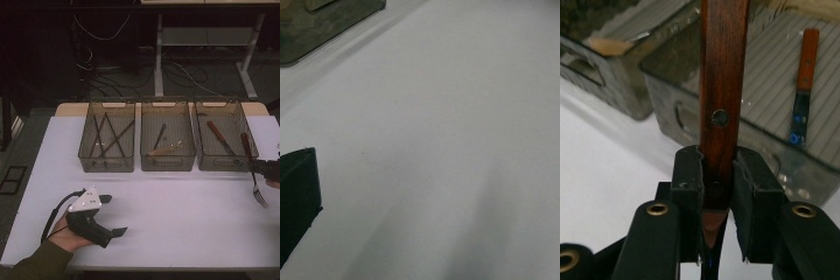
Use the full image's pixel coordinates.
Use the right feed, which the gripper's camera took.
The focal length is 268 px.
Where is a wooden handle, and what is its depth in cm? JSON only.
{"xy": [724, 74], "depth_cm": 7.7}
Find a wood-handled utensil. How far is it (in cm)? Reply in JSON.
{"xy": [803, 79], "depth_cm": 25.9}
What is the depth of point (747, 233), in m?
0.074
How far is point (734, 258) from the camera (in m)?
0.185
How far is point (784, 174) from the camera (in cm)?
16.4
